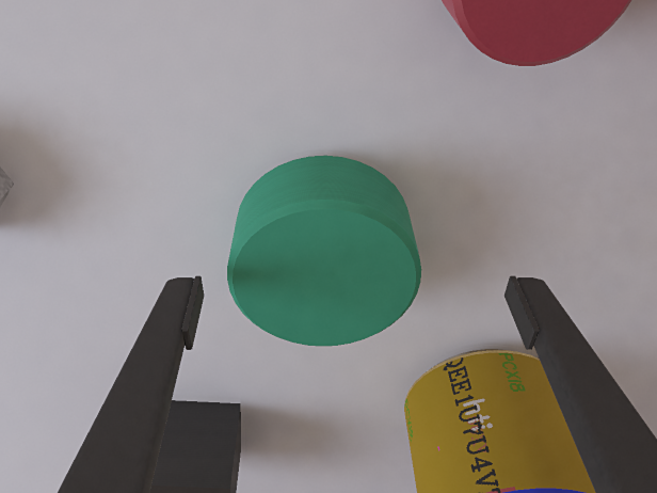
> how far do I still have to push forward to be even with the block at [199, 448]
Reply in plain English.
The forward distance from the fingertips along the gripper's axis to the block at [199, 448] is 0.8 centimetres.
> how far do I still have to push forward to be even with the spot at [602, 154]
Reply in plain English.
The forward distance from the fingertips along the gripper's axis to the spot at [602, 154] is 2.6 centimetres.
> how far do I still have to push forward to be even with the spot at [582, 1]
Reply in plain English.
The forward distance from the fingertips along the gripper's axis to the spot at [582, 1] is 0.6 centimetres.
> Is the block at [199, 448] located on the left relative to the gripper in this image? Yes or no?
yes
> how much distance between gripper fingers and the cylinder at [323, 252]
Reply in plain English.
The straight-line distance between the gripper tips and the cylinder at [323, 252] is 1.0 centimetres.
